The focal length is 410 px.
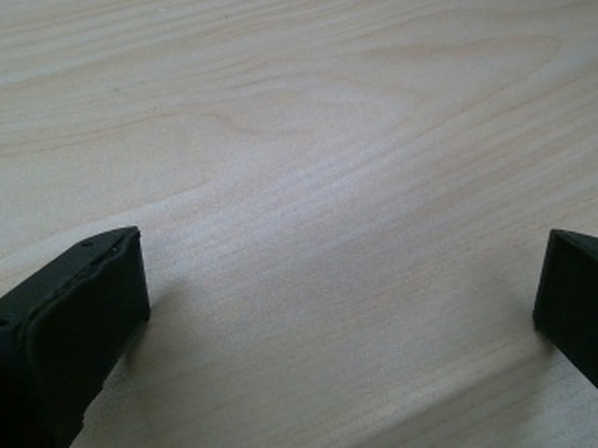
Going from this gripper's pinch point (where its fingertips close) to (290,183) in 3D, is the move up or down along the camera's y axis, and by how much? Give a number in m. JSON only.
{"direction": "up", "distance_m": 0.019}

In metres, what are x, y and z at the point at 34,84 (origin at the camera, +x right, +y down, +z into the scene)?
(-0.085, -0.045, 0.132)

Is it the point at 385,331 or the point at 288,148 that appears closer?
the point at 385,331

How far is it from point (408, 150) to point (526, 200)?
0.115 feet

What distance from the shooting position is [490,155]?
0.117m

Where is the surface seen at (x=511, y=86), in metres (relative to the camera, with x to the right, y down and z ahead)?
(0.068, -0.044, 0.128)

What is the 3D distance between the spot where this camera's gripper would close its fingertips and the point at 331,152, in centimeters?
2.9

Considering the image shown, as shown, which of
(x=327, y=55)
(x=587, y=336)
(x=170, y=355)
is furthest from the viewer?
(x=327, y=55)

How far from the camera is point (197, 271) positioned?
10.4 cm

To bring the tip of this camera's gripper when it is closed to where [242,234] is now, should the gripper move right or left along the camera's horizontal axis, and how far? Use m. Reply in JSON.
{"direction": "left", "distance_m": 0.027}

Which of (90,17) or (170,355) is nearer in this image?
(170,355)

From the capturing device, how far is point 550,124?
0.399 ft

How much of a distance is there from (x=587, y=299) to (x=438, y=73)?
0.285ft

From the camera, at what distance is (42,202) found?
0.370ft

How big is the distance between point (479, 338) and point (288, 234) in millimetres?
53

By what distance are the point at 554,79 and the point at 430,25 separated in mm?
45

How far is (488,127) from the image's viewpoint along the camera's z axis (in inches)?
4.77

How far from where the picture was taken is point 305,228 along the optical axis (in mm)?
108

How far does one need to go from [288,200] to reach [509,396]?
2.79 inches

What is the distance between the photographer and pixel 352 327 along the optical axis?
97 millimetres

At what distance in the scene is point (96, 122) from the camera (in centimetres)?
12.5

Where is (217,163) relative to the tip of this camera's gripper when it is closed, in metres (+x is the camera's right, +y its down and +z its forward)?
(-0.035, -0.025, 0.004)

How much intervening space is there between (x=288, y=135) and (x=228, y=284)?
48 mm

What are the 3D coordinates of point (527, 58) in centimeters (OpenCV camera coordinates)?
(7.7, -5.5, 13.4)

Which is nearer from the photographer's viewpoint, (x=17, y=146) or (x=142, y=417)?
(x=142, y=417)

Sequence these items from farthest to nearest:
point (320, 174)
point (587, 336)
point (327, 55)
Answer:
1. point (327, 55)
2. point (320, 174)
3. point (587, 336)

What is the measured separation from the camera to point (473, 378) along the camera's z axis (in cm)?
9.1
